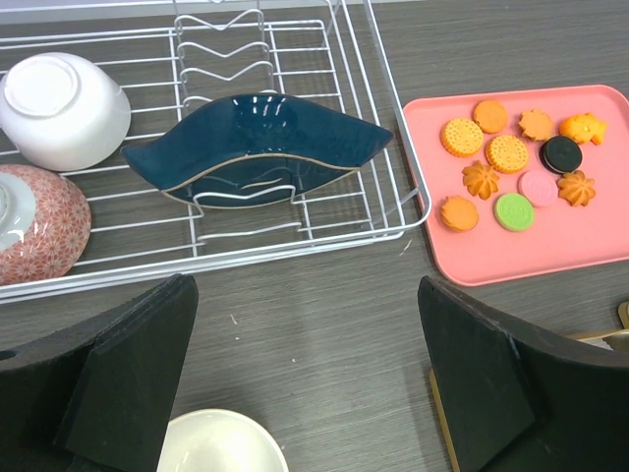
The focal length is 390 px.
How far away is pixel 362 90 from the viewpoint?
0.452 metres

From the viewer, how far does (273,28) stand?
458 mm

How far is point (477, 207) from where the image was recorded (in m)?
0.421

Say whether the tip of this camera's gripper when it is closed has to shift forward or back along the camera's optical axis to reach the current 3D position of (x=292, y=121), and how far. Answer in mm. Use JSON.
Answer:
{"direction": "forward", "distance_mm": 119}

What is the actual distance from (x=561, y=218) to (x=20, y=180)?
52.9 centimetres

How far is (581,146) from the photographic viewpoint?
0.462 metres

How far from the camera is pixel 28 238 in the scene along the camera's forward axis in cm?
29.9

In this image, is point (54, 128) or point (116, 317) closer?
point (116, 317)

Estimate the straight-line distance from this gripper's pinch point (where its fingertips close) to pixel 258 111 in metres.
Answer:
0.158

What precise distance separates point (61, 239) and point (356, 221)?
10.44 inches

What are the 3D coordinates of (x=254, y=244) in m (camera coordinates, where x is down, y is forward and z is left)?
(0.006, 0.380, 0.060)

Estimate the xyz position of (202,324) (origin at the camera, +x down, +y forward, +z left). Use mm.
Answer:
(80, 354, 103)

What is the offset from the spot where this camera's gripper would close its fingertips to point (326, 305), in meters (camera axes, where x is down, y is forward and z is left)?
(0.046, 0.223, -0.014)

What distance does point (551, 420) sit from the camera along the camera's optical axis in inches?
2.67

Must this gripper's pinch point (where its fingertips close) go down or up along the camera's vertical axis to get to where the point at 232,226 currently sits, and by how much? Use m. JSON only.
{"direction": "up", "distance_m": 0.030}

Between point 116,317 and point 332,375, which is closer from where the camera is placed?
point 116,317

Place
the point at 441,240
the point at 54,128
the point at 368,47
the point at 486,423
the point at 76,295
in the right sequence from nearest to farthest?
the point at 486,423, the point at 54,128, the point at 76,295, the point at 441,240, the point at 368,47

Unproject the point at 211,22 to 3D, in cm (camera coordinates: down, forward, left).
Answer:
(-25.3, 44.8, 12.1)

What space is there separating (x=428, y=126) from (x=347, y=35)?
0.153m

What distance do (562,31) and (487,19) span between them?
0.107 metres

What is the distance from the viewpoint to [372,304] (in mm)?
378

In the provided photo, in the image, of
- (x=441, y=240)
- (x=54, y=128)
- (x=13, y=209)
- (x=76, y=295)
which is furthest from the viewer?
(x=441, y=240)

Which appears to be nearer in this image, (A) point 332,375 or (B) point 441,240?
(A) point 332,375

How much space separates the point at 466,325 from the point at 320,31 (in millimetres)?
458

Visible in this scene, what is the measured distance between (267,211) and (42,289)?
199mm

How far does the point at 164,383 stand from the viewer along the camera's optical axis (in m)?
0.117

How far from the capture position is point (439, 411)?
35.0 cm
